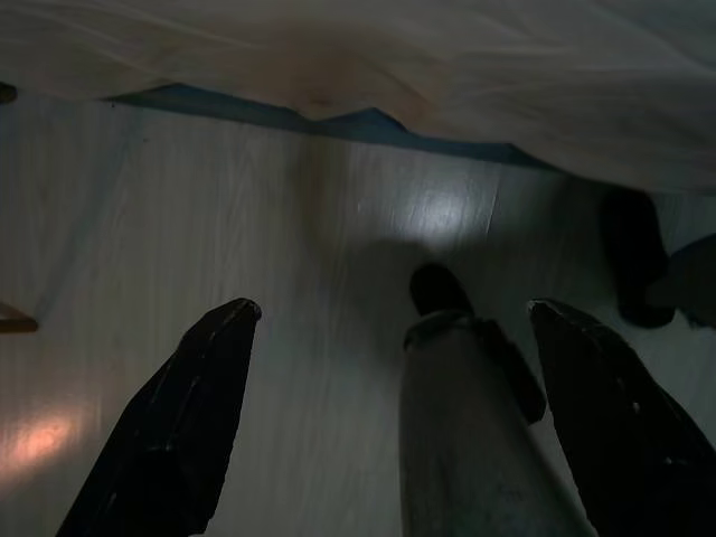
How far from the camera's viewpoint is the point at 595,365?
0.082m

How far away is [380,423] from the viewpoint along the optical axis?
654 millimetres

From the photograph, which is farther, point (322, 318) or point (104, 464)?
point (322, 318)

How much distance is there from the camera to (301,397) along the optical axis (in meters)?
0.660

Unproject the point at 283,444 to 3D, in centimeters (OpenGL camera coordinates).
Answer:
(-11.4, -26.3, -67.2)

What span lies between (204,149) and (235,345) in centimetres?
60.2

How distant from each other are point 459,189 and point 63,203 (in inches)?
21.78

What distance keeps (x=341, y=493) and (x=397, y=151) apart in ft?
1.648

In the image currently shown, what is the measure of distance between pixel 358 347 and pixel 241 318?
563mm

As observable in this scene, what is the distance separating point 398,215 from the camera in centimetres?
61.8

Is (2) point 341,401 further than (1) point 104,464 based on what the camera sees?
Yes

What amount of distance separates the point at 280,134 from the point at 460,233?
276 mm

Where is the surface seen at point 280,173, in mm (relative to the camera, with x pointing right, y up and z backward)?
(-110, 127, -624)

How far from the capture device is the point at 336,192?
62.1 cm

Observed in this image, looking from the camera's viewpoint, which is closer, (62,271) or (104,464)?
(104,464)

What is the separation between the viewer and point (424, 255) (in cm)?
62.1

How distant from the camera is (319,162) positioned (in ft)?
2.026

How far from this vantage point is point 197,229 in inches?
25.23

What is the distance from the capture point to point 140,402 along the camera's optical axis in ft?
0.237

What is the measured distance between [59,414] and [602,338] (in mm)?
819

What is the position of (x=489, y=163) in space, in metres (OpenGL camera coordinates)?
(0.169, 0.136, -0.597)
